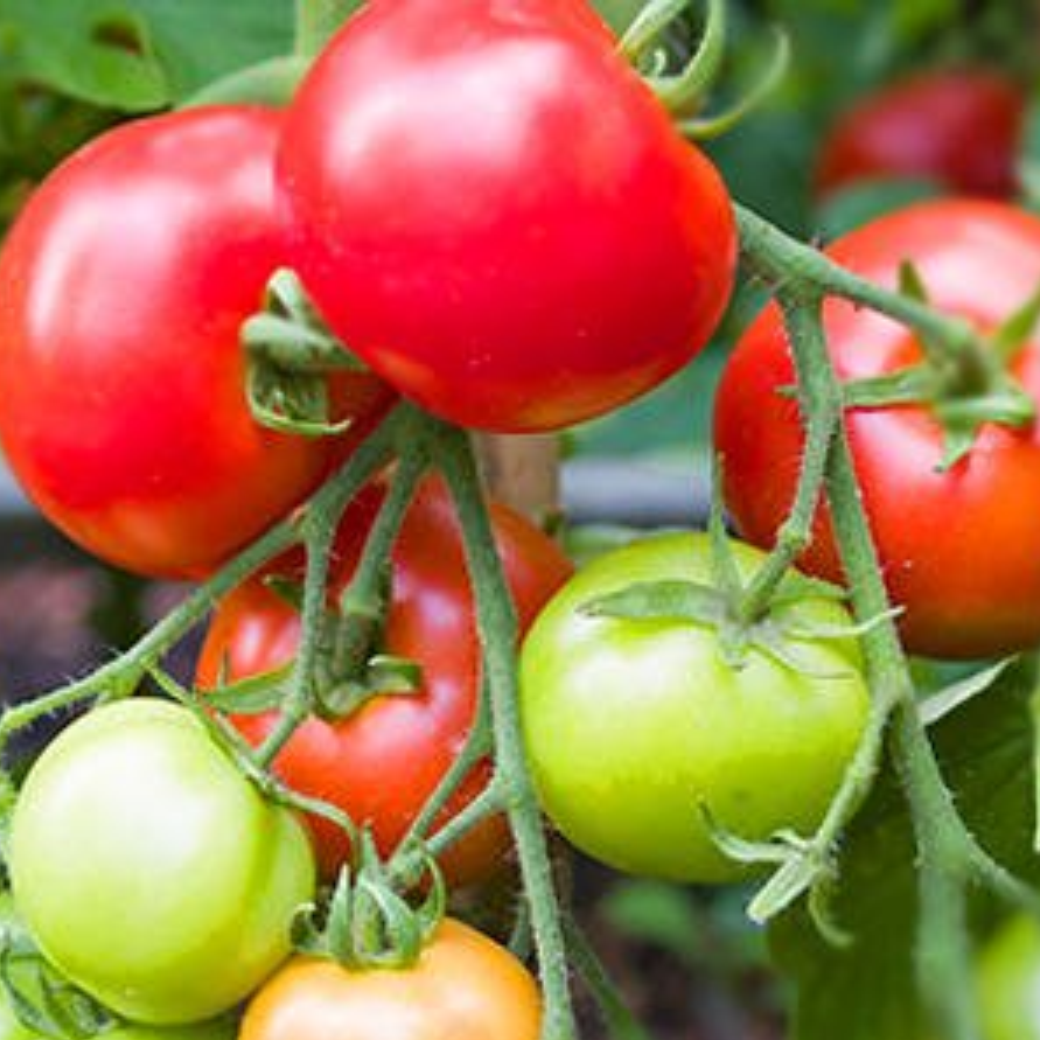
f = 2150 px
Q1. Estimate the real-world distance between point (x=835, y=957) and the green calyx at (x=292, y=362).
A) 15cm B) 8cm
A1. A

Q2. The ripe red tomato at (x=152, y=344) is how far from the camera?
A) 68cm B) 16cm C) 7cm D) 33cm
A2. D

Q3. Which one is closer to the lens, point (x=138, y=85) or the green calyx at (x=292, y=362), in this image?
A) point (x=138, y=85) B) the green calyx at (x=292, y=362)
A3. B

Q4. how far is the green tomato at (x=684, y=723) from the ripe red tomato at (x=152, y=344) in real life
A) 21cm B) 10cm C) 14cm D) 7cm
A4. B

Q5. In this picture, how far from the camera is the green tomato at (x=684, y=723)?
A) 20cm B) 31cm
A5. B

Q6. How far away from the viewer does point (x=404, y=688) sit?
A) 34cm B) 52cm
A6. A

Q7. How far is point (x=467, y=337) to point (x=404, y=688)?
A) 2cm B) 7cm C) 4cm
A7. B

Q8. How far off is point (x=835, y=957) from whoever took this picture?
A) 26cm B) 38cm C) 57cm D) 18cm
A8. B

